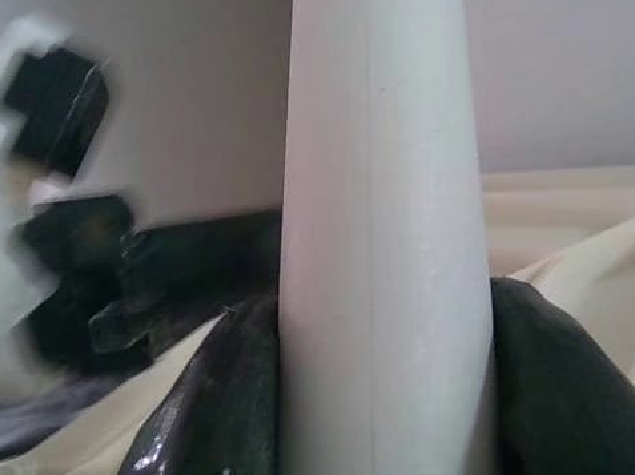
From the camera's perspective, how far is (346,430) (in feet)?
0.223

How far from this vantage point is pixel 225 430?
6.0 centimetres

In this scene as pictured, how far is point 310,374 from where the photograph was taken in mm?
73

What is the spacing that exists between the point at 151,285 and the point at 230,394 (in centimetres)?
8.7

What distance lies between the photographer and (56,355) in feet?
0.492

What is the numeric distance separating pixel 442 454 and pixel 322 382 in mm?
18

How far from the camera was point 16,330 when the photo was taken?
0.147m

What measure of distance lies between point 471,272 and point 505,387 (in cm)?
1.6

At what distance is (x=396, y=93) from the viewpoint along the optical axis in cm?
8.0

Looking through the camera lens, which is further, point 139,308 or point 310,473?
point 139,308

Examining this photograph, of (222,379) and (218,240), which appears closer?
(222,379)

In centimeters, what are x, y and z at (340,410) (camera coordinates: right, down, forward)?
(0.3, 2.2, 6.9)

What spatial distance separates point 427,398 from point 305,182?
35mm

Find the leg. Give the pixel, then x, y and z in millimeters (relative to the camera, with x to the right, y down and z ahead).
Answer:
[380,214], at (9, -3, 75)

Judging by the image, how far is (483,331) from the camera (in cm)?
7.3

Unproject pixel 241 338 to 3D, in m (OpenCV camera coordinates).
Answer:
(-0.010, 0.014, 0.073)

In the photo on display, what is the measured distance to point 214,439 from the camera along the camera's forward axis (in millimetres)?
59

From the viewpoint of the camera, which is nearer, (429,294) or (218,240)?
(429,294)
